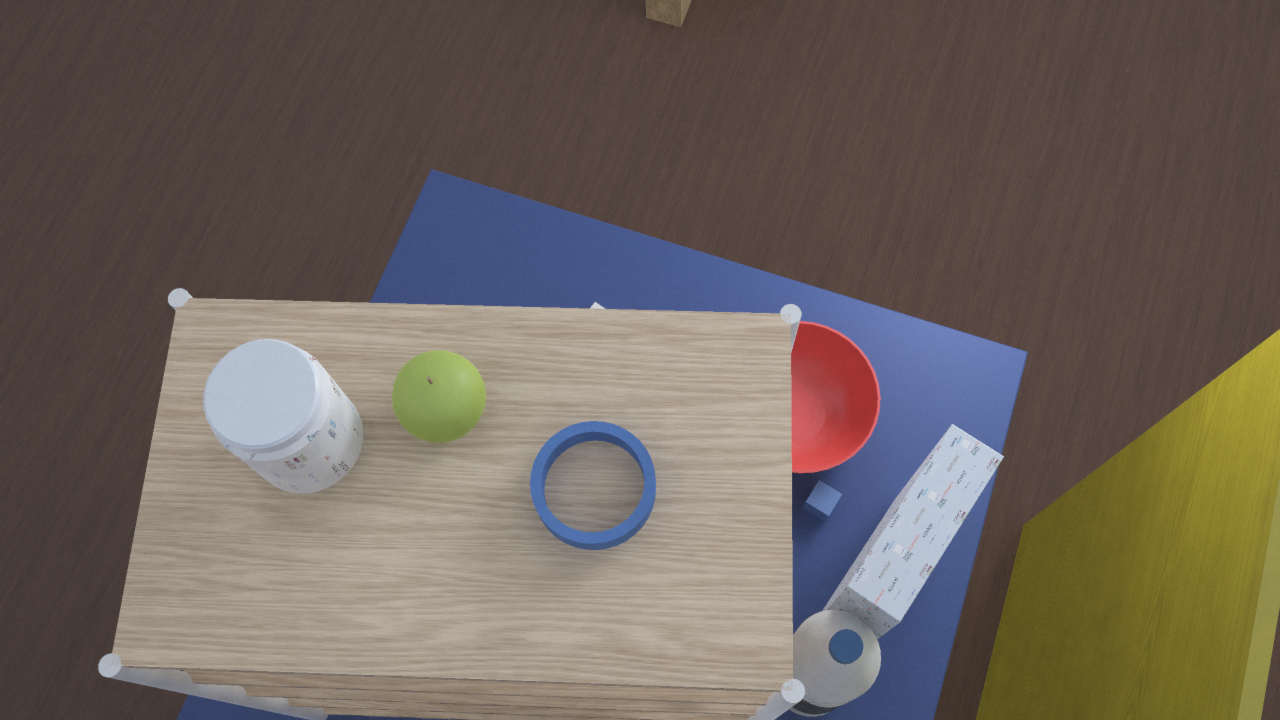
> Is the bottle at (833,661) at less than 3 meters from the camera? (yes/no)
Yes.
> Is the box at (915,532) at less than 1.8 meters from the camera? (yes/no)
Yes.
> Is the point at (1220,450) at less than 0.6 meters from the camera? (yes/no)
No.
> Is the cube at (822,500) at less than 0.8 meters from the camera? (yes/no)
No.
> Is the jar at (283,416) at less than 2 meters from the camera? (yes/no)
Yes.
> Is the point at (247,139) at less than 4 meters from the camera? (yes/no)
Yes.
